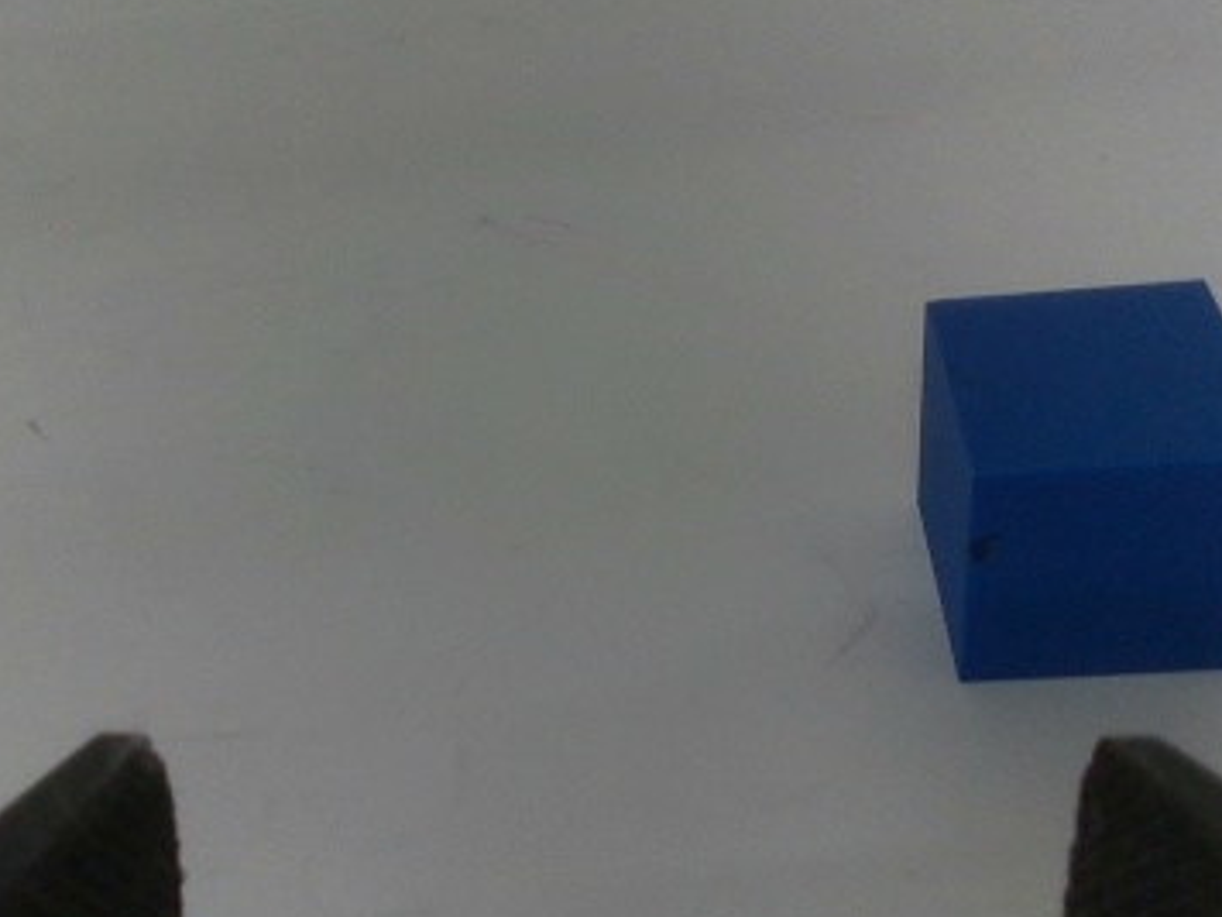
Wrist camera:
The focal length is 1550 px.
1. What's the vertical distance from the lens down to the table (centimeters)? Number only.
22.5
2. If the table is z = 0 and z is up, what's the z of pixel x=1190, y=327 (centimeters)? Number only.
5.2
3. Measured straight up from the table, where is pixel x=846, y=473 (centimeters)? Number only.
0.0
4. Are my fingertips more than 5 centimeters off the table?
yes
